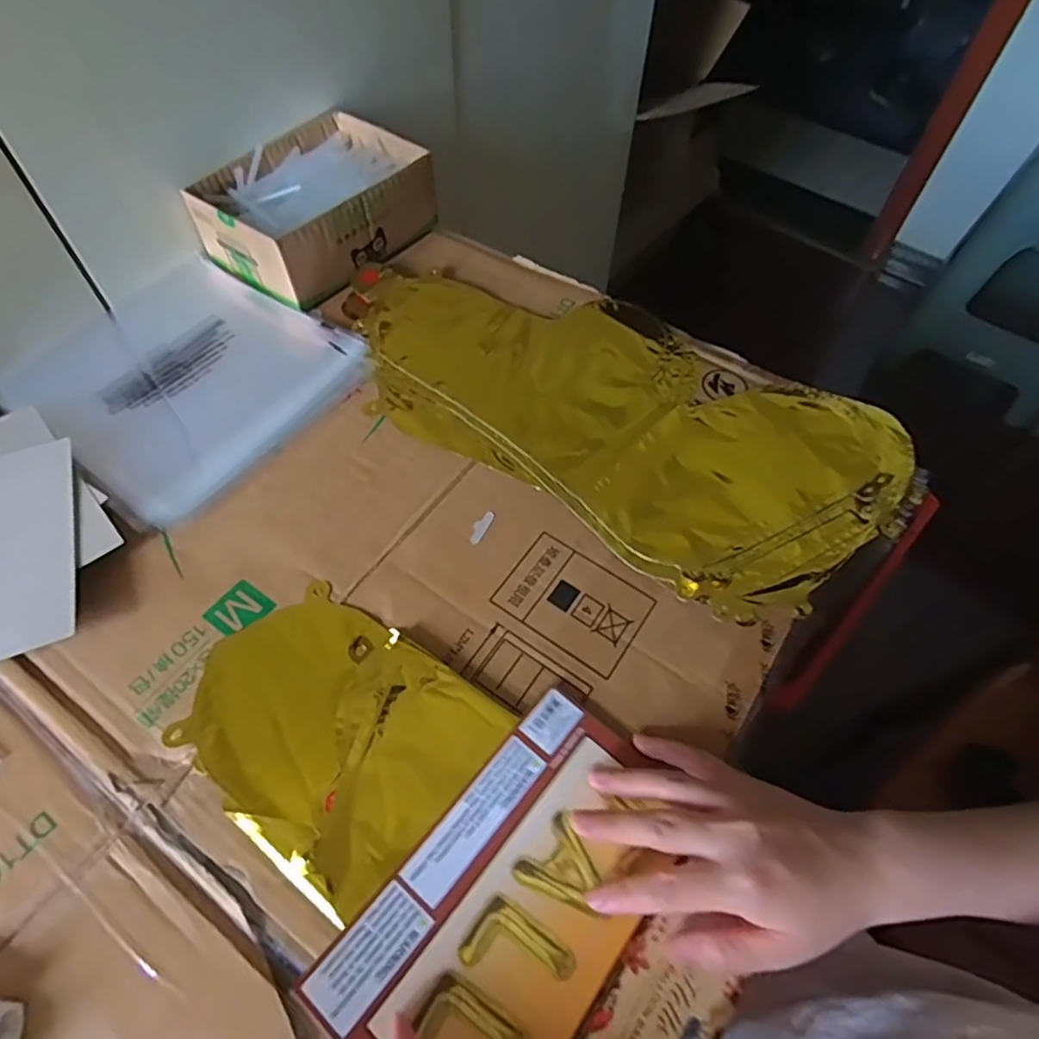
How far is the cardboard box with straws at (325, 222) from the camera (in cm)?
59.3
